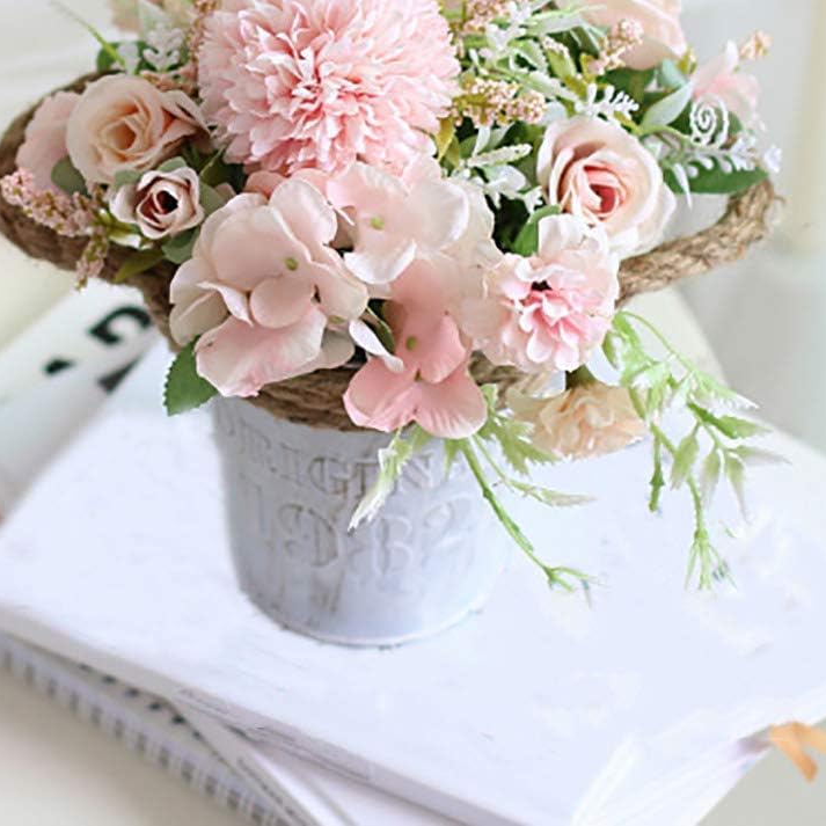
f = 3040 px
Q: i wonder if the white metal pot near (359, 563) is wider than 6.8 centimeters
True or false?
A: true
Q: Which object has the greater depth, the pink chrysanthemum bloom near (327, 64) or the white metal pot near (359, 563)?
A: white metal pot
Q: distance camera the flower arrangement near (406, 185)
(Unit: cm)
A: 78.8
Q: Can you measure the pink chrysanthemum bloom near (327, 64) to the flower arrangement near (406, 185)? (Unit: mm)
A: 38
